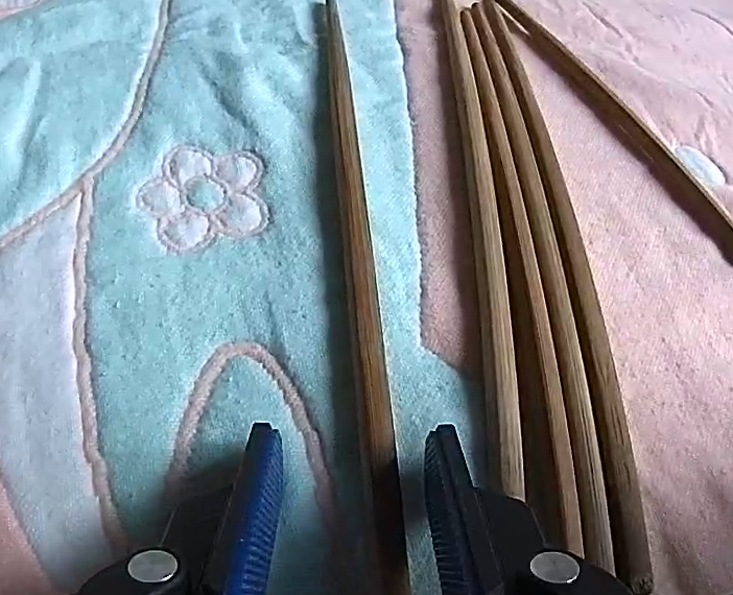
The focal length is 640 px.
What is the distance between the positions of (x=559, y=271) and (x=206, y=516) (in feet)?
0.370

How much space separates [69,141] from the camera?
18.0 centimetres

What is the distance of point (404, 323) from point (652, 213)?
0.094 meters

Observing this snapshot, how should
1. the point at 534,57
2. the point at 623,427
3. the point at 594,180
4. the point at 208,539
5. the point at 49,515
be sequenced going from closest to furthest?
the point at 208,539 < the point at 49,515 < the point at 623,427 < the point at 594,180 < the point at 534,57

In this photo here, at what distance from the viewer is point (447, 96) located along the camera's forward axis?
0.699ft

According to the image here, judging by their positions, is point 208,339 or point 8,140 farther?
point 8,140

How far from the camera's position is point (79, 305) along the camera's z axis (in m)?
0.147

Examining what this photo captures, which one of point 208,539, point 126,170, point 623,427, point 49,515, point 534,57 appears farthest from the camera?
point 534,57

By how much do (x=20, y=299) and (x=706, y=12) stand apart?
362 millimetres

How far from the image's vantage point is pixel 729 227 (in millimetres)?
190

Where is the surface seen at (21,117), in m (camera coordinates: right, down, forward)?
(-0.113, -0.059, 0.184)

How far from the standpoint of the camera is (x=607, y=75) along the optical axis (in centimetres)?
23.6

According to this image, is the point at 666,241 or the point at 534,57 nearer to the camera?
the point at 666,241

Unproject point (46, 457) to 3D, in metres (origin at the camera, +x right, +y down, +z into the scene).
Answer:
(-0.068, 0.035, 0.123)

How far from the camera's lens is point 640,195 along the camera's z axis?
194 mm

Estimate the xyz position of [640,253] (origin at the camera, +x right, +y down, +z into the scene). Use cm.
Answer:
(8.1, -1.3, 17.8)

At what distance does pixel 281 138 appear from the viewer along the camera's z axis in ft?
0.623

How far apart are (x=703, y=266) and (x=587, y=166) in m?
0.050

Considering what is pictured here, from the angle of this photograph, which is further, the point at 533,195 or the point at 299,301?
the point at 533,195

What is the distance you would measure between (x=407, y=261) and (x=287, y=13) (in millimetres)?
131

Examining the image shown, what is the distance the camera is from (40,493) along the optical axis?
0.386 feet

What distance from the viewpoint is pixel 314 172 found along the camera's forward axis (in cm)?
18.3

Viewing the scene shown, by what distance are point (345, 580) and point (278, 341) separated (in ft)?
0.186
